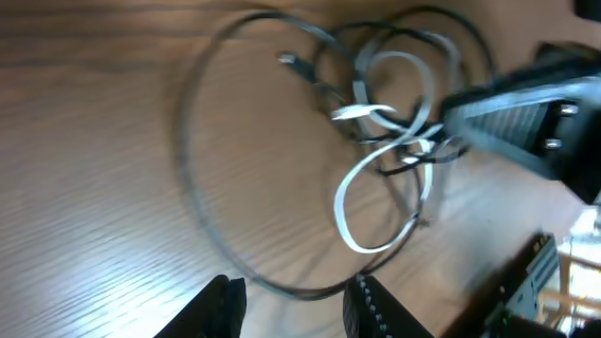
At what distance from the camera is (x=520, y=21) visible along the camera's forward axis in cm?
49.4

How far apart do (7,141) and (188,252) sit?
0.12 metres

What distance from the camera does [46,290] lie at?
0.19 m

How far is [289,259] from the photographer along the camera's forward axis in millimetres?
281

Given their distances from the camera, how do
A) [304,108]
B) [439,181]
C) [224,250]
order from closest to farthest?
[224,250] → [304,108] → [439,181]

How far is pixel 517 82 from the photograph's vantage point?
190 mm

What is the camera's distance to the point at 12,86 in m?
0.18

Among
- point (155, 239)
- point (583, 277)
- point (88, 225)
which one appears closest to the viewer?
point (88, 225)

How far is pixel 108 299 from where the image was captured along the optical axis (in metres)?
0.21

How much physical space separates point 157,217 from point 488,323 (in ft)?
1.35

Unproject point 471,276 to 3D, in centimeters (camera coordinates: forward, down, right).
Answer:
(43.8, 13.8, 21.8)

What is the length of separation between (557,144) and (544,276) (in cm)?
43.6

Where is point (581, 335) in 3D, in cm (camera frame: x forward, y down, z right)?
(35.0, 17.1, 28.8)

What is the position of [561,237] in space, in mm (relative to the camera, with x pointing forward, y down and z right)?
(599, 119, 456)

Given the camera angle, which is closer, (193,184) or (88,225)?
(88,225)

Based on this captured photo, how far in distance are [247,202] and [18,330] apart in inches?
5.91

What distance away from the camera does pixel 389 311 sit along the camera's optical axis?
0.237ft

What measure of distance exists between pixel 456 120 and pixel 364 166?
13.1cm

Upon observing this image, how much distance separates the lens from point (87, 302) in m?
0.20

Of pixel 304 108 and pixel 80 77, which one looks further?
pixel 304 108

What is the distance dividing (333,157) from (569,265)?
2271 millimetres

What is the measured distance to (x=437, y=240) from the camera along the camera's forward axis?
1.296 feet

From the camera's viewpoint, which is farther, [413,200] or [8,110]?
[413,200]
